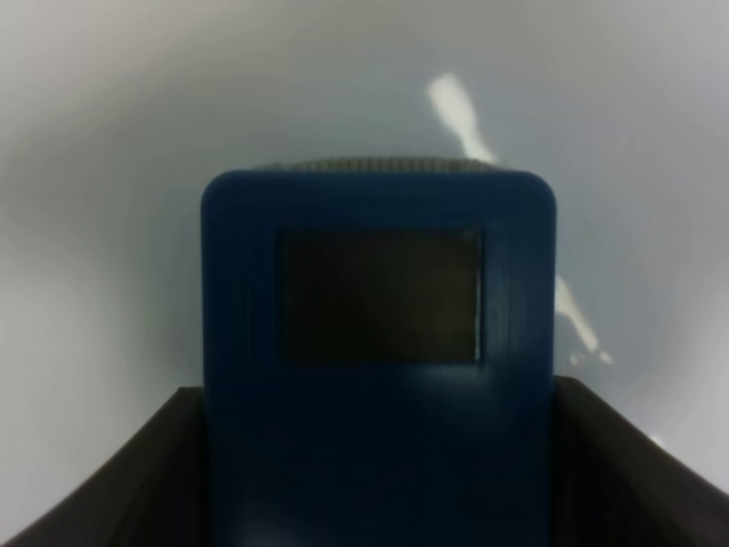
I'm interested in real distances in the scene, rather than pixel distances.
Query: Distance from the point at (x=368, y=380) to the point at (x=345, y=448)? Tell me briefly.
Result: ~0.011 metres
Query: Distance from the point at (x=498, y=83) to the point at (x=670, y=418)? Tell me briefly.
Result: ~0.072 metres
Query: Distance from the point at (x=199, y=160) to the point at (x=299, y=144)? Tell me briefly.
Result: ~0.020 metres
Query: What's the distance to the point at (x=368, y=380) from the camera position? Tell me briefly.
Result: Roughly 0.103 metres.
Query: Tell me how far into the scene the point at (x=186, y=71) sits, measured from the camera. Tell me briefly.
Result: It's roughly 0.134 metres from the lens.
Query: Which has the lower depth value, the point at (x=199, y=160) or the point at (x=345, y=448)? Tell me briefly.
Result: Looks like the point at (x=345, y=448).
